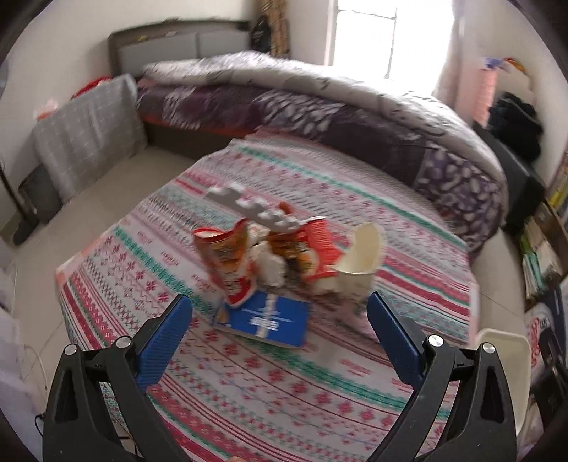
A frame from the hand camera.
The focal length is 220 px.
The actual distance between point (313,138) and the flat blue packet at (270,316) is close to 19 in.
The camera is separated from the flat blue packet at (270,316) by 9 in.
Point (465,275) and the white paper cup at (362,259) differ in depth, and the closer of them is the white paper cup at (362,259).
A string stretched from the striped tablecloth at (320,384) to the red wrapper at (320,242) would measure 7 in.
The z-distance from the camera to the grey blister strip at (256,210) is 8 in.
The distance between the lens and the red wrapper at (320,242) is 11 in.
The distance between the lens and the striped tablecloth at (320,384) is 8 in.
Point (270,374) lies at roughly 8 in from the camera.
